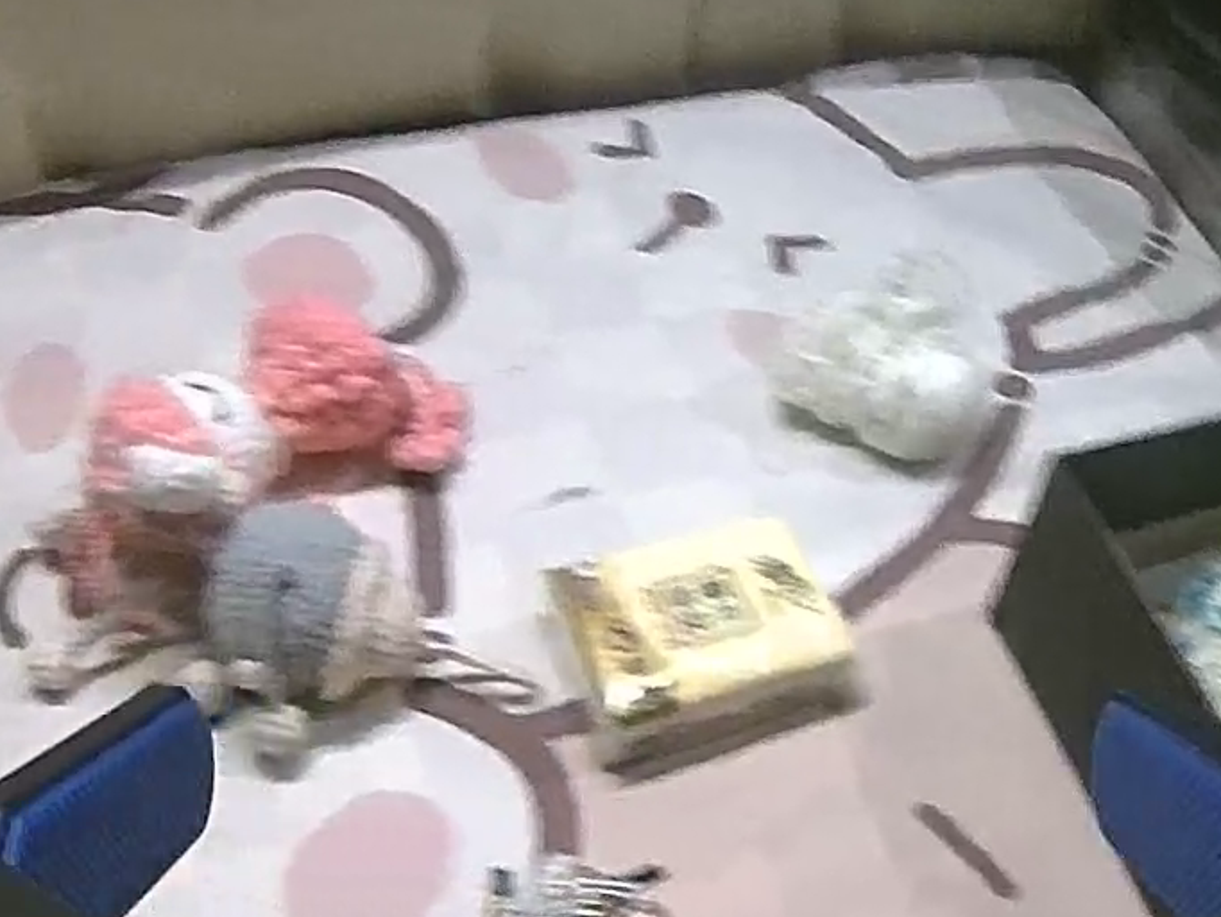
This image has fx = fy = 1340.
If columns are counted from the image's left edge, is the pink knitted toy at column 332, row 387's column number minus the yellow packet at column 702, row 633's negative or positive?
1: positive
2: negative
2
Which image half, left or right, should the arm drop a lid in so it shares a side with the grey knitted toy at column 299, row 597?
1: right
2: left
2
Seen from the camera, does reaching the pink knitted toy at column 332, row 387 from its left put the hand between the white fluffy ball and the pink knitted toy at column 332, row 387?
1: yes
2: no
2
If the grey knitted toy at column 299, row 597 and the white fluffy ball were swept leftward together in the camera's view, which of the grey knitted toy at column 299, row 597 or the white fluffy ball would be at the back, liable to be bumped from behind?
1: the grey knitted toy
2: the white fluffy ball
2
